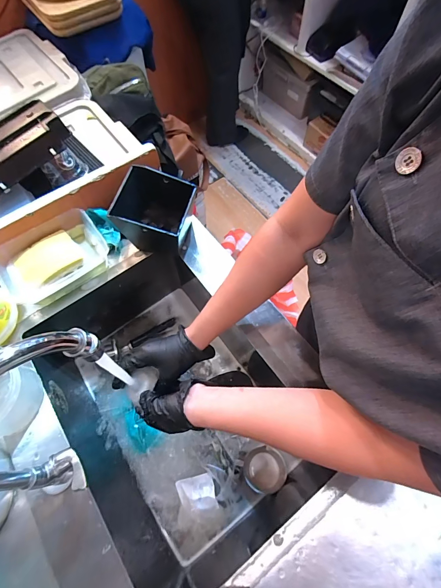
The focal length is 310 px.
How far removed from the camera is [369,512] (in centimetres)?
40.9

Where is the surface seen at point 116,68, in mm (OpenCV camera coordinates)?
(-321, -699, 918)

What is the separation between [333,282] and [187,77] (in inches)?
60.86

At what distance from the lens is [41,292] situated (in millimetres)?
509

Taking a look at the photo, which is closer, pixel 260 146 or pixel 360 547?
pixel 360 547

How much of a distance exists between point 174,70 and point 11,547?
5.431ft

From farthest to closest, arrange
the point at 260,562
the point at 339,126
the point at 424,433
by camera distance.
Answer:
the point at 260,562 → the point at 339,126 → the point at 424,433

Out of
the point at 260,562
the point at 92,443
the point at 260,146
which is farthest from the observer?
the point at 260,146

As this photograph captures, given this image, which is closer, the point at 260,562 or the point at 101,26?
the point at 260,562

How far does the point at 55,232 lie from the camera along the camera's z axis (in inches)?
21.23

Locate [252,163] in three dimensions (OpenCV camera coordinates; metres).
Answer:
(0.173, -0.710, 1.648)

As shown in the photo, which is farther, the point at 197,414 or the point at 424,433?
the point at 197,414

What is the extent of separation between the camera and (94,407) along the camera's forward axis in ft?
2.056

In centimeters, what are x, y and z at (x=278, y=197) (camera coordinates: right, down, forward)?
(29.3, -49.4, 155.1)

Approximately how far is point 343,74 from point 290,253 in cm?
125.8

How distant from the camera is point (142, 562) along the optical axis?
526mm

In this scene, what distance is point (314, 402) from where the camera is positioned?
35.3 cm

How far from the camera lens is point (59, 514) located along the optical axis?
413 millimetres

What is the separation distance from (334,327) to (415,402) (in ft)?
0.307

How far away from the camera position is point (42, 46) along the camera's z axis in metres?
0.890

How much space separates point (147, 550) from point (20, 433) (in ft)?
0.964

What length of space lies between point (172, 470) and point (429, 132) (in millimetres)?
619

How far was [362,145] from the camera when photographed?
0.266 metres
